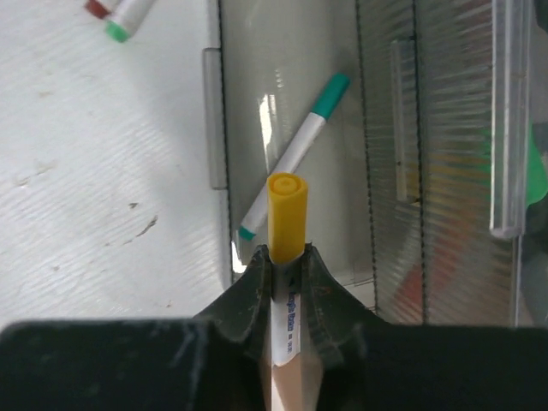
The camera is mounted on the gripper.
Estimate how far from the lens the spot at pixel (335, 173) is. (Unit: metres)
0.263 metres
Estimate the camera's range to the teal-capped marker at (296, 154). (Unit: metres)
0.235 metres
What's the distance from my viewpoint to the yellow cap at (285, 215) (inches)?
4.4 inches
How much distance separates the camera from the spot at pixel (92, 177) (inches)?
9.0 inches
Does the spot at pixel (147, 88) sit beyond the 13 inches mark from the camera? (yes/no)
no
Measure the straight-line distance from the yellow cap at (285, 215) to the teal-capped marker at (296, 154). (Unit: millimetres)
129 millimetres
